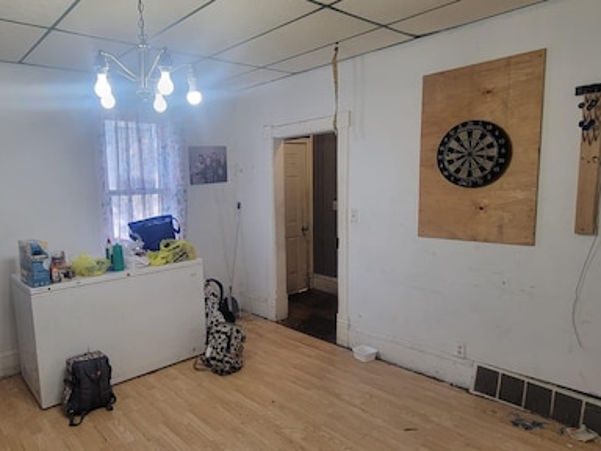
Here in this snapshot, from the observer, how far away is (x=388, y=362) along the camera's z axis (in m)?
3.53

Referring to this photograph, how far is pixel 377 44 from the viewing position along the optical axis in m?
3.14

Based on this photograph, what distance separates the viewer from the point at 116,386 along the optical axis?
2.90 meters

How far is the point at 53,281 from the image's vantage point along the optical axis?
257 cm

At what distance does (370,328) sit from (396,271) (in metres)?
0.57

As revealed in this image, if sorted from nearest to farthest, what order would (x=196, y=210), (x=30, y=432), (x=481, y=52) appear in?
(x=30, y=432) → (x=481, y=52) → (x=196, y=210)

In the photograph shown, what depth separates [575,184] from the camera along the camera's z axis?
264 cm

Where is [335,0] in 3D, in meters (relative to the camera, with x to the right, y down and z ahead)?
(0.17, -1.21, 2.29)

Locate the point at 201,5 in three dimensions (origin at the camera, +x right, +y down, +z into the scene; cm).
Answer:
(-54, -119, 217)

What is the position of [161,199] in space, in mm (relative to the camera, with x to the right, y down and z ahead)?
(-1447, -269, 4098)

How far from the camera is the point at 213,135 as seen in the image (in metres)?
4.51

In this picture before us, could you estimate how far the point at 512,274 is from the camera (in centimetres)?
291

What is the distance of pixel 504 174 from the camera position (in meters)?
2.87

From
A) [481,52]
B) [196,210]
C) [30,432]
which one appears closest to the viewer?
[30,432]

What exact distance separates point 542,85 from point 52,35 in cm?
300

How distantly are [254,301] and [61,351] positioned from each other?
7.55 feet

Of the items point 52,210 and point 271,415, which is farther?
point 52,210

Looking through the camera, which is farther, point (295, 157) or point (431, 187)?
point (295, 157)

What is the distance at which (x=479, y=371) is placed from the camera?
3.08 metres

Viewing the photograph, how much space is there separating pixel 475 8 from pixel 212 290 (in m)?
3.30

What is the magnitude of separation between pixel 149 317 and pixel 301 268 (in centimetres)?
273

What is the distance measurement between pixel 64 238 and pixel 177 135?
1.54 metres

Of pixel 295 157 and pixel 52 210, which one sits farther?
pixel 295 157
